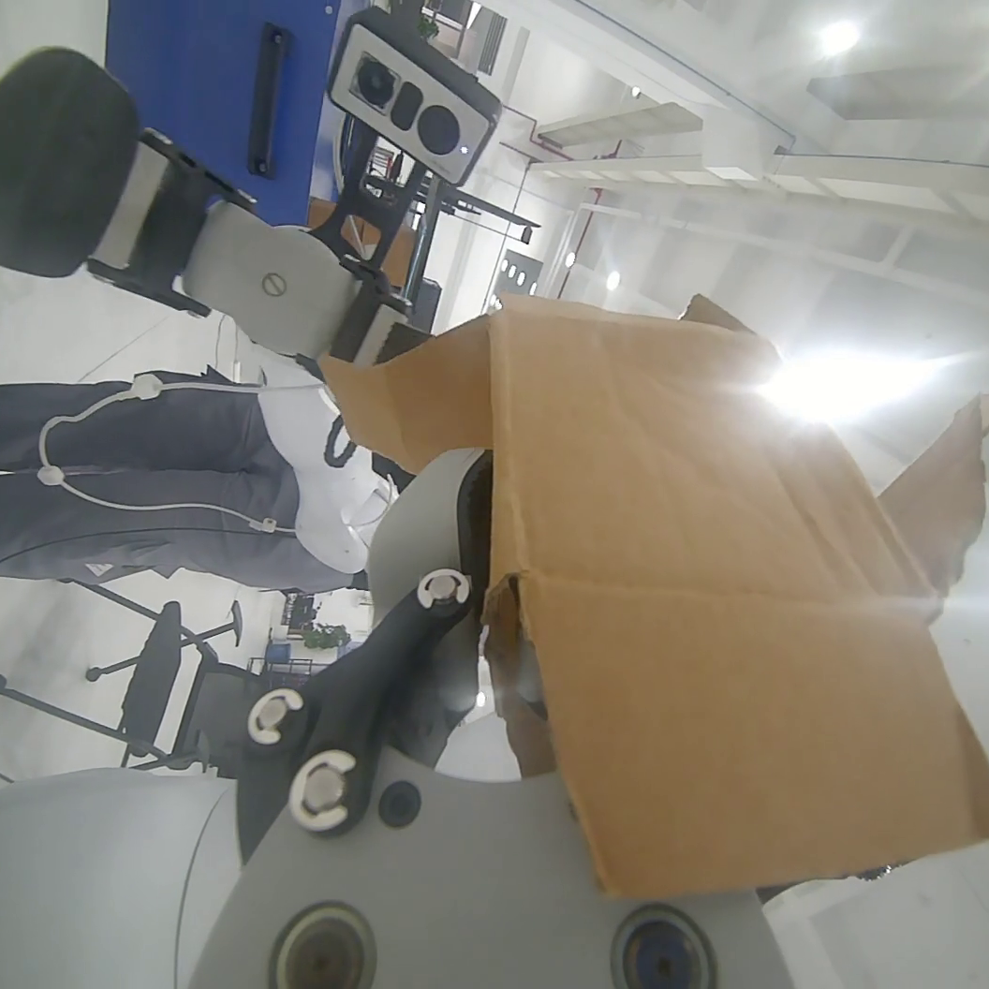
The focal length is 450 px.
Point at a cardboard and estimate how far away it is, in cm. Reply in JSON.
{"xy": [724, 609], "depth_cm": 7.0}
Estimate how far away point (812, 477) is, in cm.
9.0
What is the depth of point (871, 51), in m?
3.449
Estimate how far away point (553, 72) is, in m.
5.624
